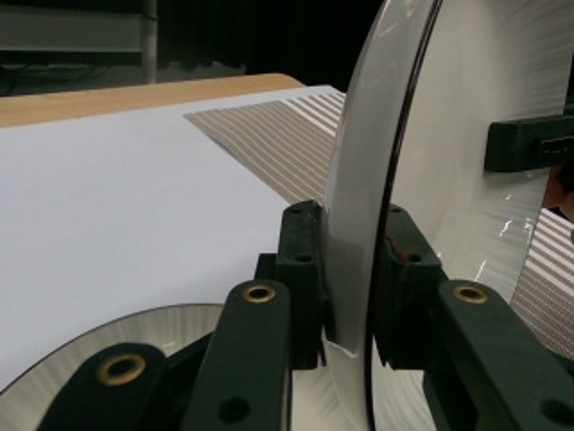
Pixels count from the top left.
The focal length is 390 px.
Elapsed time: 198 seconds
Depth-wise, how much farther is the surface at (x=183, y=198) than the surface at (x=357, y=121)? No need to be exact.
about 263 millimetres

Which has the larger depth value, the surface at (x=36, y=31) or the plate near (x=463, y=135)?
the surface at (x=36, y=31)

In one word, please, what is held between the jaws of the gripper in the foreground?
Plate

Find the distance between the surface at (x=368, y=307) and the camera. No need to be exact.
about 71 millimetres

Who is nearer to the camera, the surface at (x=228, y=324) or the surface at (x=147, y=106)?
the surface at (x=228, y=324)

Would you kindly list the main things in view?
There are two pale dishes with dark rims, a striped mat, a white surface with a wooden edge, and dark gripper parts.

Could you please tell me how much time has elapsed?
The elapsed time is 198 seconds.

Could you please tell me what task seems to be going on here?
Handling a plate

